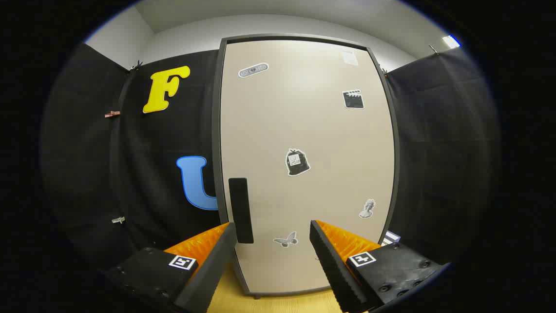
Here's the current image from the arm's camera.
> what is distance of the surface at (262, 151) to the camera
10.7 inches
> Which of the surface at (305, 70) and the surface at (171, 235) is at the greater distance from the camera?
the surface at (171, 235)
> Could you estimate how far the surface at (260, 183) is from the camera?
10.7 inches
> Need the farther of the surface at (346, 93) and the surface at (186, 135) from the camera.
the surface at (186, 135)
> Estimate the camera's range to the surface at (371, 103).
10.9 inches
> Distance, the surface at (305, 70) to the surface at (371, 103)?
6.1 inches
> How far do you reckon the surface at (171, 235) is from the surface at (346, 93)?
40.7 inches
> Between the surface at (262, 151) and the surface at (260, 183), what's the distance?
2.5 inches
